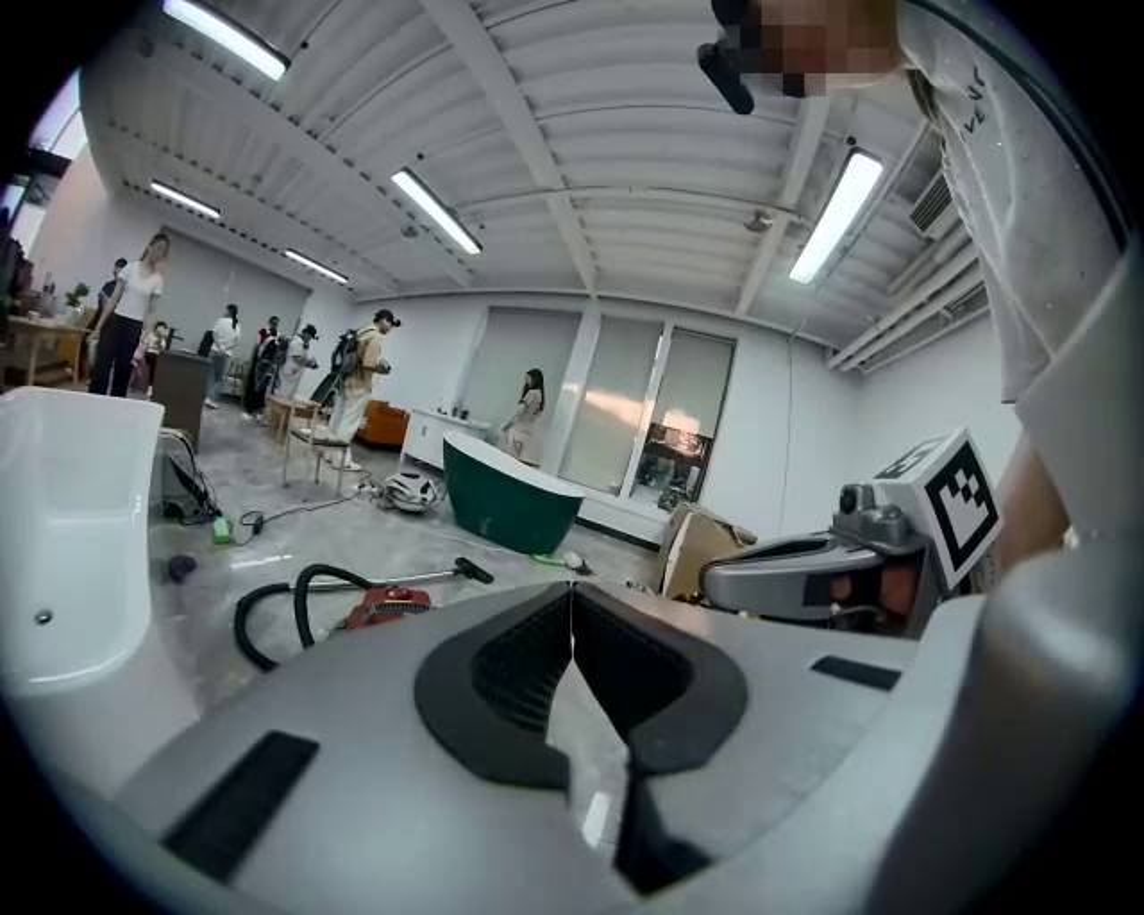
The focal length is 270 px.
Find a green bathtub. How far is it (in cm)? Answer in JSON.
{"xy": [510, 503], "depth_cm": 184.5}
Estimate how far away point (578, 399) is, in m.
3.24
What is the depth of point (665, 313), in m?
2.99
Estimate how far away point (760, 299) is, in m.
2.31
